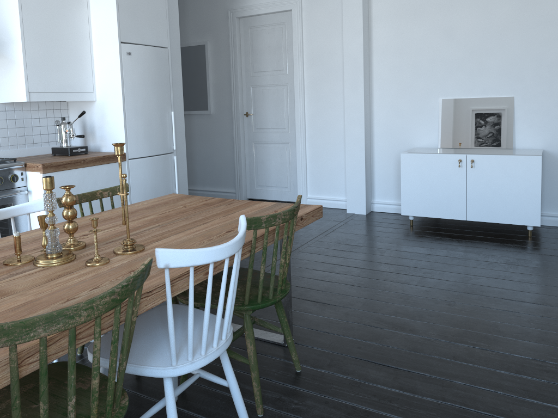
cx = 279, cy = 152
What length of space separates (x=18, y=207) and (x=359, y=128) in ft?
12.0

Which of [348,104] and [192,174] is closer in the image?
[348,104]

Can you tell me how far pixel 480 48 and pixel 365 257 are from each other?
2429 mm

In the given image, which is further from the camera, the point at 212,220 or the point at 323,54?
the point at 323,54

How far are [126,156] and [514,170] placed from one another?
3.36 meters

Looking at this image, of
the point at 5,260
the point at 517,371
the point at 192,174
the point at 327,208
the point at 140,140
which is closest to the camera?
the point at 5,260

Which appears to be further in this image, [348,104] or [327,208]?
[327,208]

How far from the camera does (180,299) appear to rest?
6.63 feet

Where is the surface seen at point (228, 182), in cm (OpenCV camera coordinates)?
(-68, 40, 640)

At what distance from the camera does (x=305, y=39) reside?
563cm

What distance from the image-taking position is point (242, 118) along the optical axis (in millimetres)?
6205

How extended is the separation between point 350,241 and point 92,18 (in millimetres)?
2979

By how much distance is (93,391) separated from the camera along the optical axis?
1160 millimetres

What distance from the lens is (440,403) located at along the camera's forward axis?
1.97 metres

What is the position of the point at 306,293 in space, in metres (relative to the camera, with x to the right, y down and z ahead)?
(0.18, 0.93, 3.15)

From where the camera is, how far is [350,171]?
5.31m

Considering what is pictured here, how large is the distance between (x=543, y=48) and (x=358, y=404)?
383 centimetres

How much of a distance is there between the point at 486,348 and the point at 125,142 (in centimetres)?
309

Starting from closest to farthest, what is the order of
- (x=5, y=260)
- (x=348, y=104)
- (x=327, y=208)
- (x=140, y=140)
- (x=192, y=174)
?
(x=5, y=260)
(x=140, y=140)
(x=348, y=104)
(x=327, y=208)
(x=192, y=174)

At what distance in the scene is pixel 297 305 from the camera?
9.78ft

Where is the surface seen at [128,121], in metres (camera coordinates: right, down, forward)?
(-1.29, -0.26, 4.12)

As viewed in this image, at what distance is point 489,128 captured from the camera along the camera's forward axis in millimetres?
4720

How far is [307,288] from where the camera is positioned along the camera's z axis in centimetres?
324
